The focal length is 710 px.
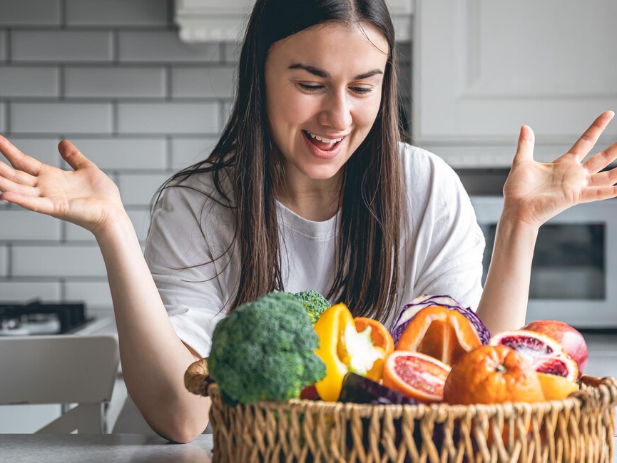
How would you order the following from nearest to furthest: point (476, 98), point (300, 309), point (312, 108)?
point (300, 309) < point (312, 108) < point (476, 98)

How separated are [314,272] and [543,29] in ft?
3.67

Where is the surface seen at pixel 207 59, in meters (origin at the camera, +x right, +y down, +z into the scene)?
(-0.32, -0.54, 2.23)

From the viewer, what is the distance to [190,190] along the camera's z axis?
1182mm

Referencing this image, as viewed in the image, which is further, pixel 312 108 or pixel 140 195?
pixel 140 195

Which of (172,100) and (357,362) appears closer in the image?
(357,362)

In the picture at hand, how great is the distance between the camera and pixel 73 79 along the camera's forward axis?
7.36 feet

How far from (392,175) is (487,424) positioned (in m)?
0.71

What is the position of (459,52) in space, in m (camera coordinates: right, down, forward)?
(0.41, -0.49, 1.94)

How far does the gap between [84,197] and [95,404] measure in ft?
1.71

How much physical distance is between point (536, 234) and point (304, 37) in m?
0.43

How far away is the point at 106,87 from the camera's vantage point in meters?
2.24

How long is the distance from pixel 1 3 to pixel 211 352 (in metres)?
2.06

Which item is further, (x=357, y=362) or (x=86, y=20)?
(x=86, y=20)

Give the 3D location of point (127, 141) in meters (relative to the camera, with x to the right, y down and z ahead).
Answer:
(-0.57, -0.28, 2.25)

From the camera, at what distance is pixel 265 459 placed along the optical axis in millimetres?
522

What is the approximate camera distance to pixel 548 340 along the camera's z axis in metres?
0.61

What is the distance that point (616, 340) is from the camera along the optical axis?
1955 millimetres

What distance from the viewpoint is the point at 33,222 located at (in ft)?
7.40

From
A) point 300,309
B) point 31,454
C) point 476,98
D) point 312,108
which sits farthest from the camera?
point 476,98

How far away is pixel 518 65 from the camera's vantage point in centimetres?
193

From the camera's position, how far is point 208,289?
3.70 feet

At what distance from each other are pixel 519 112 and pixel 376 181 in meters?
0.93
